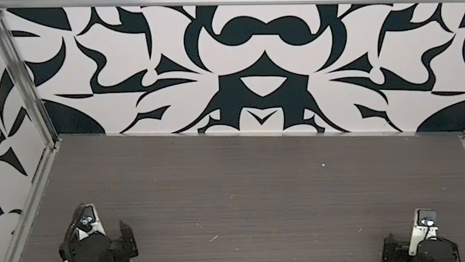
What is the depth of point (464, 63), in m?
1.112
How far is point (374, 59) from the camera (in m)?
1.102
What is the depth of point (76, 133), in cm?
125.9
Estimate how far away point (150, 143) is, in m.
1.212
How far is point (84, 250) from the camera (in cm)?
73.4
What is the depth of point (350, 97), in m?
1.185
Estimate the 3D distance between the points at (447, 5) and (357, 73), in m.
0.245
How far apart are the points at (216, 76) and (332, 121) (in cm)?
35.4
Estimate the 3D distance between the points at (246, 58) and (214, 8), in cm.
14.7
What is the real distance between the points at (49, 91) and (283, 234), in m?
0.708
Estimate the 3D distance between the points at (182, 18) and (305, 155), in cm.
48.2
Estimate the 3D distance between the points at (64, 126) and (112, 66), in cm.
26.7
